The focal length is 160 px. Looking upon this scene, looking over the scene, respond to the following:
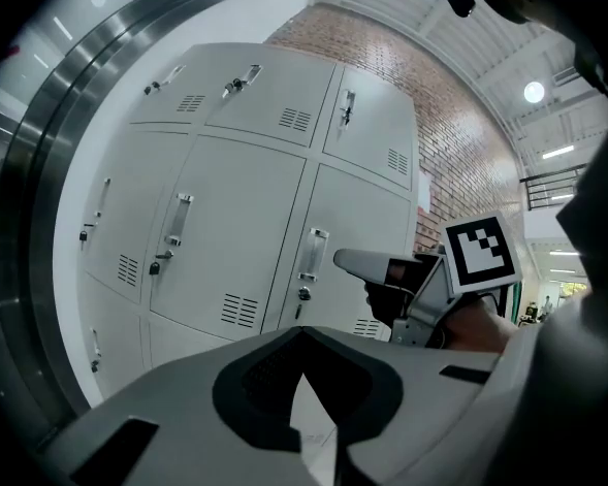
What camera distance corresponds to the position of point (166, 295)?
254 mm

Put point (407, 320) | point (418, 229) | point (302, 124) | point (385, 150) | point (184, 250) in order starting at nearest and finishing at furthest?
point (407, 320), point (184, 250), point (302, 124), point (385, 150), point (418, 229)

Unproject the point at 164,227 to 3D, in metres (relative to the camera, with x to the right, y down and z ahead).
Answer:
(-0.290, -0.034, 0.260)

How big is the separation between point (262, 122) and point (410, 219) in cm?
43.4

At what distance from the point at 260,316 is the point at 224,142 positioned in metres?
0.378

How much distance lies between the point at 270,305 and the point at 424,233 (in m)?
1.055

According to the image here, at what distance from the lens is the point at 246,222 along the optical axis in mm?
291

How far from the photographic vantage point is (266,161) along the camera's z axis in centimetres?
30.1

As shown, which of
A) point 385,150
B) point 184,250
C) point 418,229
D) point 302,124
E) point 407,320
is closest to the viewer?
point 407,320

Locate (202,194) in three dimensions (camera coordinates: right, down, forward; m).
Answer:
(-0.205, -0.099, 0.277)

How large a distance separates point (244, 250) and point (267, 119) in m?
0.306

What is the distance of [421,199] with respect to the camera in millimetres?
878

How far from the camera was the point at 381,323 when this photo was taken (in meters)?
0.333

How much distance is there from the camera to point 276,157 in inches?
12.01

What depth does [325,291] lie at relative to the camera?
0.312 metres

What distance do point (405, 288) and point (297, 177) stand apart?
27.7cm

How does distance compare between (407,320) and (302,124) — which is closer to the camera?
(407,320)

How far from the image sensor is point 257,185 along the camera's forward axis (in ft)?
0.973

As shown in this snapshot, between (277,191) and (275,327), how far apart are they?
0.912ft

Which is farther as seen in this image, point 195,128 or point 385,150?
point 385,150

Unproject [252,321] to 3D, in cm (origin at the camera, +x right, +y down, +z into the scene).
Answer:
(-10.4, 15.8, 28.4)

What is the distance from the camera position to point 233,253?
0.284 meters

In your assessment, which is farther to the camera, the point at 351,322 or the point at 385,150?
the point at 385,150
